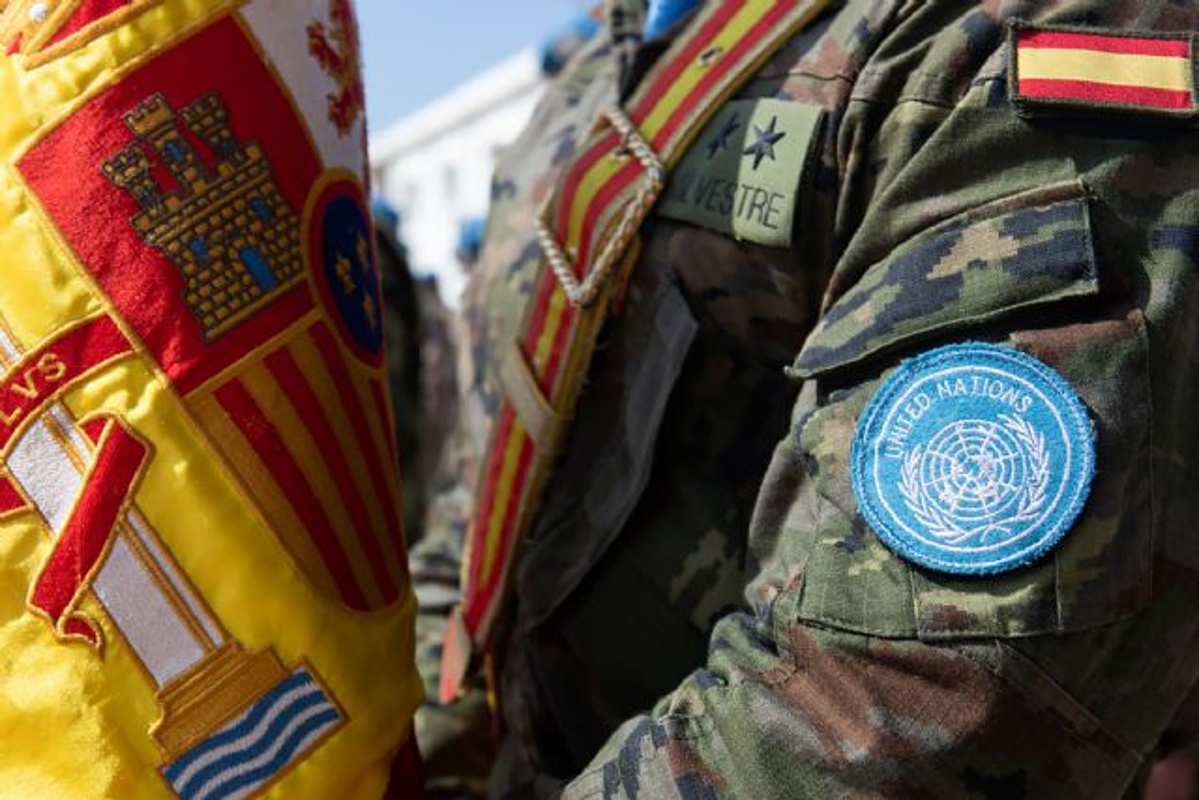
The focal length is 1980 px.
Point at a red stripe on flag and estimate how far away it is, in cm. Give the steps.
Location: (332, 461)
Edges: (280, 351), (396, 596)
Size in pixels = √((396 - 280)² + (596 - 351)²) = 271 px
Actual size ≈ 10.4 cm
Distance = focal length × actual size / size in pixels = 1980 × 10.4 / 271 = 76.0 cm
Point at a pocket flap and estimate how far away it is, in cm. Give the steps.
Location: (963, 278)
Edges: (795, 364), (1087, 218)
Size in pixels = √((1087 - 795)² + (364 - 218)²) = 326 px
Actual size ≈ 11.4 cm
Distance = focal length × actual size / size in pixels = 1980 × 11.4 / 326 = 69.2 cm
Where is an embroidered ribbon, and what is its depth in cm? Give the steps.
Location: (88, 529)
Edges: (55, 632), (124, 426)
Size in pixels = √((124 - 55)² + (632 - 426)²) = 217 px
Actual size ≈ 7.7 cm
Distance = focal length × actual size / size in pixels = 1980 × 7.7 / 217 = 70.3 cm
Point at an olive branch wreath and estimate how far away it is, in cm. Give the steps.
Location: (993, 527)
Edges: (913, 514), (1048, 465)
Size in pixels = √((1048 - 913)² + (514 - 465)²) = 144 px
Actual size ≈ 4.8 cm
Distance = focal length × actual size / size in pixels = 1980 × 4.8 / 144 = 66.0 cm
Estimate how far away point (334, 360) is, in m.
0.773
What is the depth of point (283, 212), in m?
0.758
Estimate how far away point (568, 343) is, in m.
0.892
